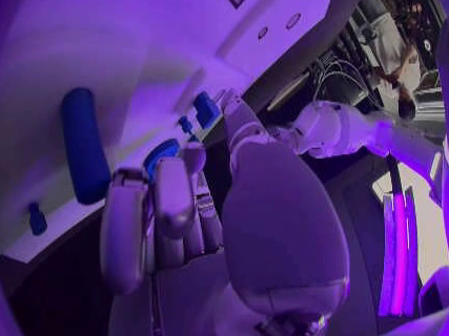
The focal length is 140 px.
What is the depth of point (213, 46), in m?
0.099
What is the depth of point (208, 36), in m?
0.085
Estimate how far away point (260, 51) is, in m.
0.151
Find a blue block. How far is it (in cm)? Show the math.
Location: (208, 111)
Edge pixels: (197, 114), (214, 103)
Size in pixels = sqrt((214 - 197)**2 + (114 - 103)**2) = 20 px
Actual size ~ 2.1 cm
Distance from the camera = focal length * actual size / size in pixels = 140 * 2.1 / 20 = 14.7 cm
